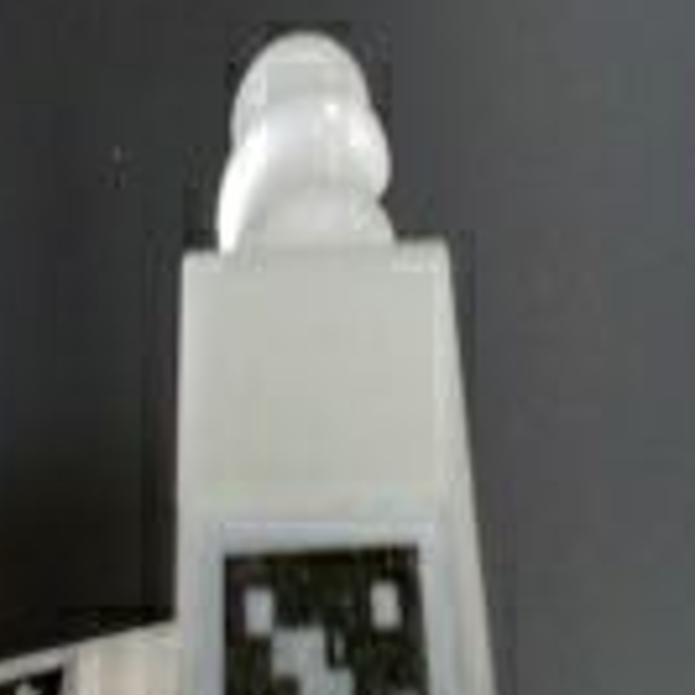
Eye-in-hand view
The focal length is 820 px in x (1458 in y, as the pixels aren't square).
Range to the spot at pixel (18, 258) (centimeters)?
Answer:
17.6 cm.
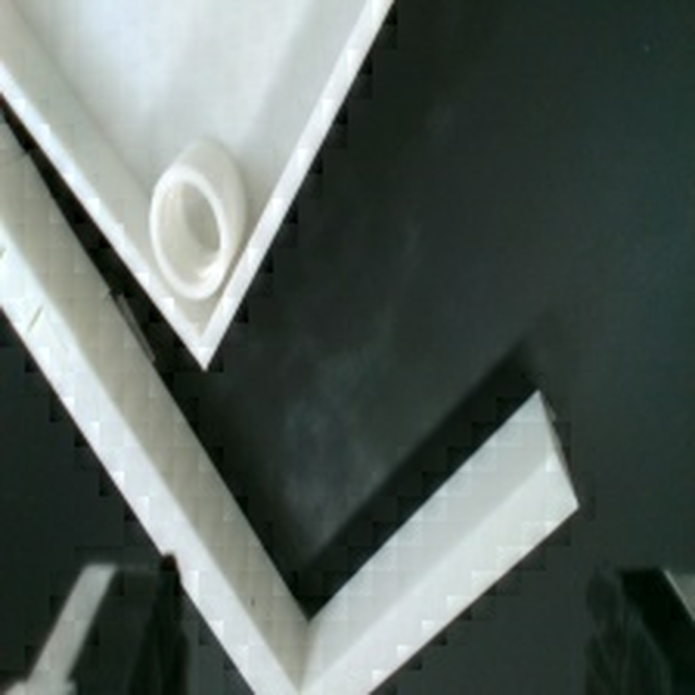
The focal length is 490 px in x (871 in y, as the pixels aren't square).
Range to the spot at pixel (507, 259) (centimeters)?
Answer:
22.0 cm.
